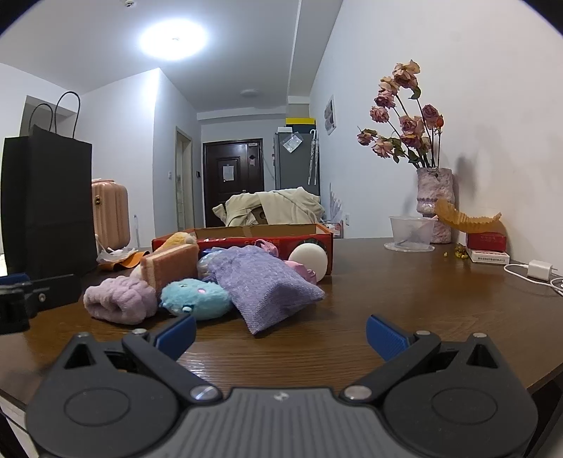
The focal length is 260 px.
Prompt: Is the surface at (235, 341) at less than 30 centimeters from the camera?
Response: Yes

Prompt: distance camera the surface at (304, 187)
(Unit: cm)
Response: Approx. 329 centimeters

Prompt: Which lies at a shorter distance from the camera: the surface at (273, 235) or the surface at (471, 343)?
Response: The surface at (471, 343)

